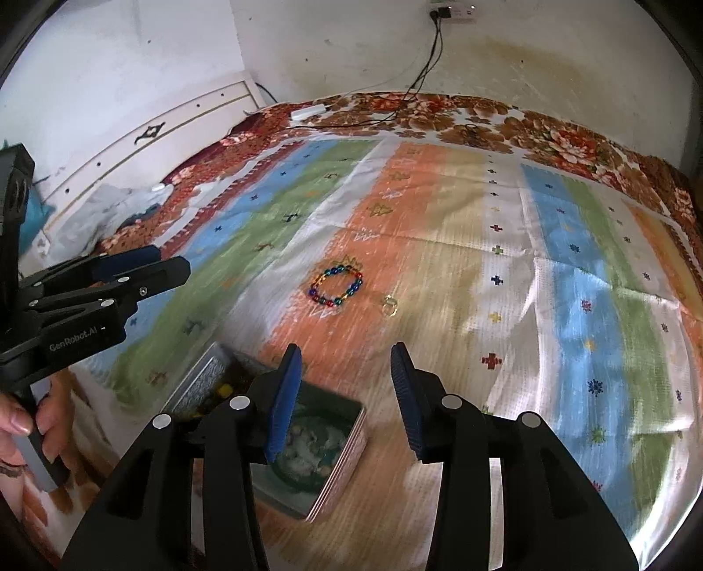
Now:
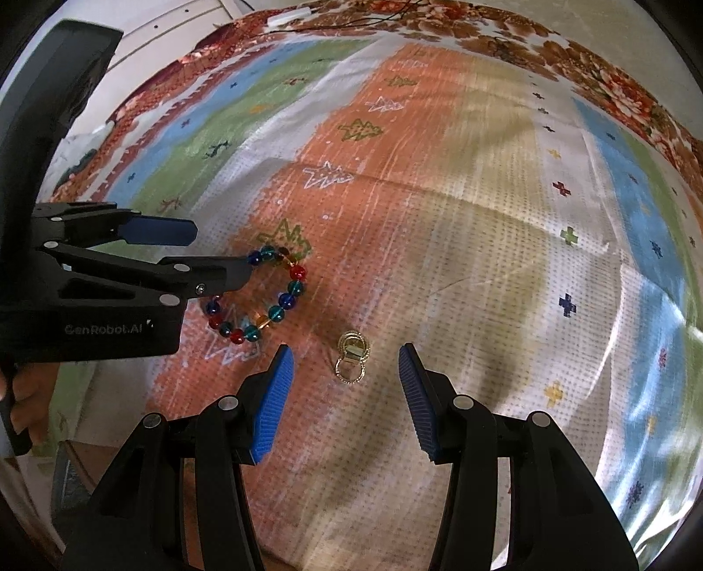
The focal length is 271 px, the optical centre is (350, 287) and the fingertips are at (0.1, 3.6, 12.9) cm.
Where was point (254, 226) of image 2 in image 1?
[329, 258]
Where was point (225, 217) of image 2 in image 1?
[309, 254]
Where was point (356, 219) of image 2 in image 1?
[383, 252]
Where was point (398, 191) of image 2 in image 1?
[403, 240]
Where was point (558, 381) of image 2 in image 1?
[496, 311]
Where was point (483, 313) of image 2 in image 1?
[449, 287]
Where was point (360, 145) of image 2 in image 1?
[381, 218]
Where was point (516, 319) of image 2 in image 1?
[467, 286]
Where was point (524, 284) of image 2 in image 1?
[469, 273]
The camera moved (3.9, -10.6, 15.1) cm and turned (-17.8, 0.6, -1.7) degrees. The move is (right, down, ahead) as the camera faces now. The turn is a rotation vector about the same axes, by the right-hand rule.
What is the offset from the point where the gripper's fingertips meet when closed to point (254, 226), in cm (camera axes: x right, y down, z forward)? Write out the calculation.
Match in image 1: (329, 258)
Lens distortion: too large to triangulate
Estimated depth ≈ 18.1 cm
Right of the camera ≈ -6.9 cm
Down from the camera ≈ -4.4 cm
Offset = (right, down, depth) − fingertips = (-6.9, -4.4, 18.1) − (0.1, 3.6, 12.9) = (-7.0, -8.0, 5.2) cm
Between the fingers? no
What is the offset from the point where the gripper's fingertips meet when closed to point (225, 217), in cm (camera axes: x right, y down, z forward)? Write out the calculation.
Match in image 1: (309, 254)
Lens distortion: too large to triangulate
Estimated depth ≈ 18.7 cm
Right of the camera ≈ -9.6 cm
Down from the camera ≈ -5.4 cm
Offset = (right, down, depth) − fingertips = (-9.6, -5.4, 18.7) − (0.1, 3.6, 12.9) = (-9.7, -9.0, 5.8) cm
Between the fingers? no
